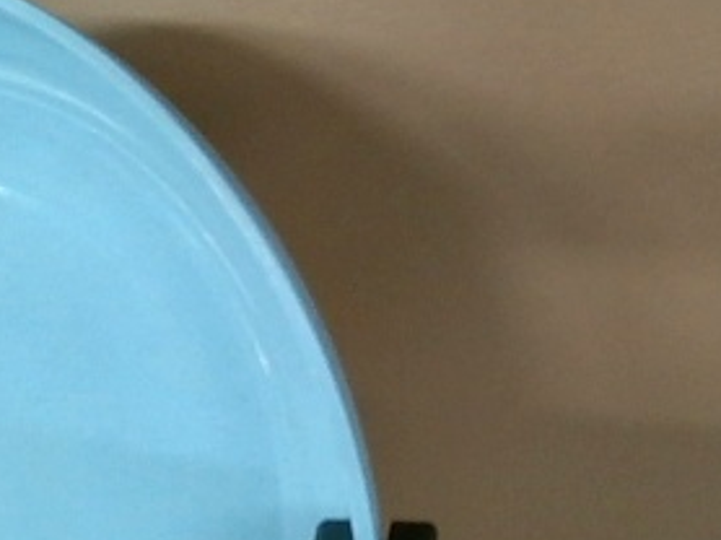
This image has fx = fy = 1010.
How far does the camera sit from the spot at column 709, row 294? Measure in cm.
22.2 cm

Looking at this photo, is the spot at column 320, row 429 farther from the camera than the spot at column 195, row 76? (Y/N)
N

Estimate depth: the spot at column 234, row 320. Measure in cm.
16.6 cm

